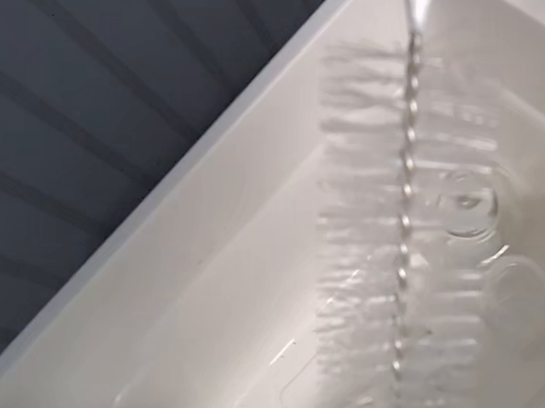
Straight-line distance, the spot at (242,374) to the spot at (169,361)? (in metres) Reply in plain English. About 0.074 m.
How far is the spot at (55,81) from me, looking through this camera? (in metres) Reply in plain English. I'd say 0.408 m.
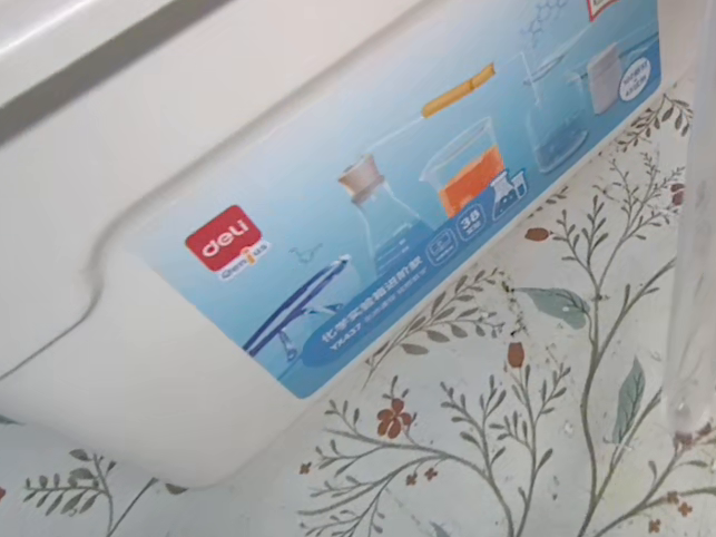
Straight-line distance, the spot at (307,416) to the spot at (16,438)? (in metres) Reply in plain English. About 0.117 m.
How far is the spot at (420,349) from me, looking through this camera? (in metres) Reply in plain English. I'd say 0.297 m.
